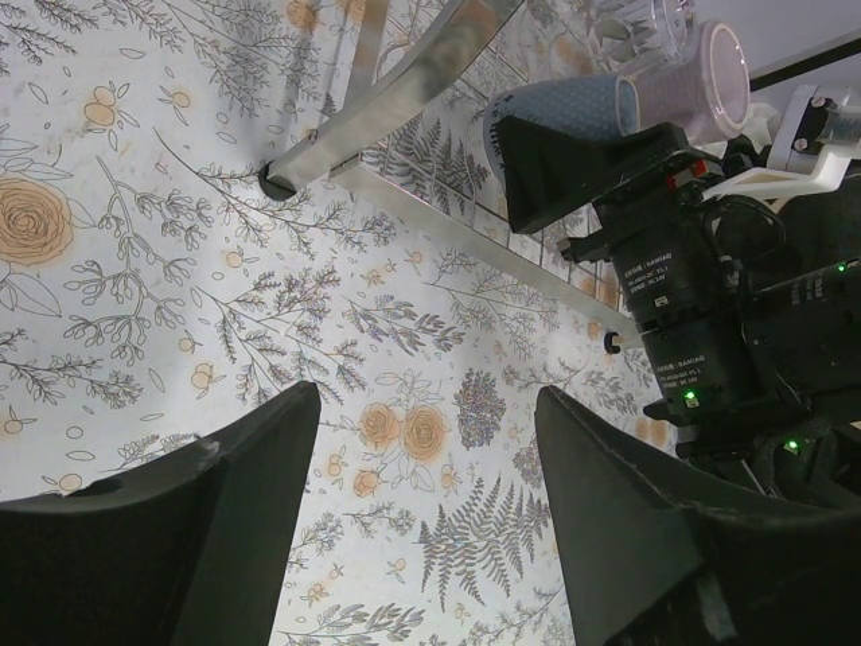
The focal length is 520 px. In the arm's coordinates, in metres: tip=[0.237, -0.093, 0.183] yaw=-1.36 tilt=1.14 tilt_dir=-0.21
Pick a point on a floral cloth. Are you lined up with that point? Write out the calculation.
Floral cloth: at (168, 296)
Going straight down, the gripper lands at: (210, 389)
Error right in the picture ≈ -0.023 m
Error up in the picture ≈ 0.048 m
Picture right, in the arm's axes = (cos(yaw), sin(yaw)) = (cos(-1.36), sin(-1.36)) = (0.209, -0.978)
Picture up, in the arm's axes = (-sin(yaw), cos(yaw)) = (0.978, 0.209)
Move = error right * picture right + error up * picture up = -0.023 * (0.209, -0.978) + 0.048 * (0.978, 0.209) = (0.042, 0.033) m
Goal = tip + move = (0.237, -0.093) + (0.042, 0.033) = (0.279, -0.060) m
Distance to move = sqrt(0.042^2 + 0.033^2) = 0.053 m
Lined up (within 0.02 m)? 0.053 >= 0.02, so no
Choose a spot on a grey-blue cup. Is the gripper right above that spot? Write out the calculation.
Grey-blue cup: at (596, 108)
Going straight down, the gripper lands at: (210, 389)
Error right in the picture ≈ 0.177 m
Error up in the picture ≈ 0.170 m
Picture right, in the arm's axes = (cos(yaw), sin(yaw)) = (cos(-1.36), sin(-1.36)) = (0.209, -0.978)
Picture up, in the arm's axes = (-sin(yaw), cos(yaw)) = (0.978, 0.209)
Move = error right * picture right + error up * picture up = 0.177 * (0.209, -0.978) + 0.170 * (0.978, 0.209) = (0.203, -0.138) m
Goal = tip + move = (0.237, -0.093) + (0.203, -0.138) = (0.440, -0.231) m
Distance to move = sqrt(0.203^2 + (-0.138)^2) = 0.245 m
Lined up (within 0.02 m)? 0.245 >= 0.02, so no
